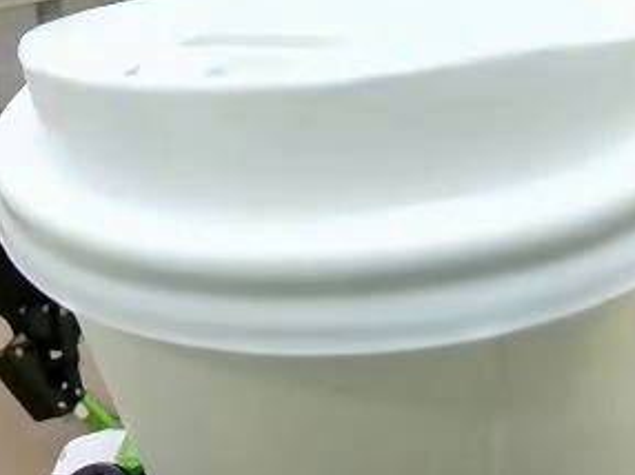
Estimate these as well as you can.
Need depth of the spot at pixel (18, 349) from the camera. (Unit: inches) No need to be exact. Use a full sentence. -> Along the camera's viewing axis, the spot at pixel (18, 349) is 20 in out.
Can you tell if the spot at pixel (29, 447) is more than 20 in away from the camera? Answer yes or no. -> yes
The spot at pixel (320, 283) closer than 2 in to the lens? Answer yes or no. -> no
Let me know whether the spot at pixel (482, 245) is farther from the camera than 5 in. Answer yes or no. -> no
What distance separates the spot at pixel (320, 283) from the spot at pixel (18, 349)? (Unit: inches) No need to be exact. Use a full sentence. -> distance from the spot at pixel (320, 283) to the spot at pixel (18, 349) is roughly 20 in
